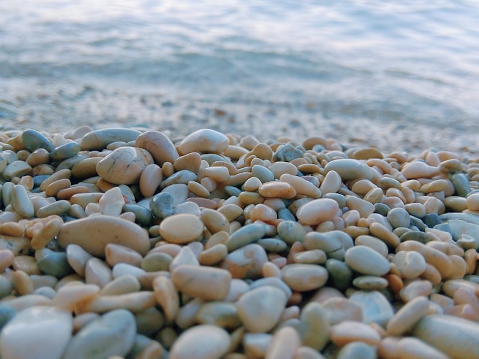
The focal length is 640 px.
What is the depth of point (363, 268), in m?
0.177
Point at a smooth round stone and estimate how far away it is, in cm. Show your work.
Location: (103, 234)
Edges: (59, 232), (148, 237)
Span in pixels = √((148 − 59)² + (237 − 232)²) = 89 px
Actual span ≈ 2.6 cm
Depth = focal length × actual span ÷ span in pixels = 640 × 2.6 ÷ 89 = 18.7 cm
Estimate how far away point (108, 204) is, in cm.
20.6
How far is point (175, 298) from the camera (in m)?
0.162
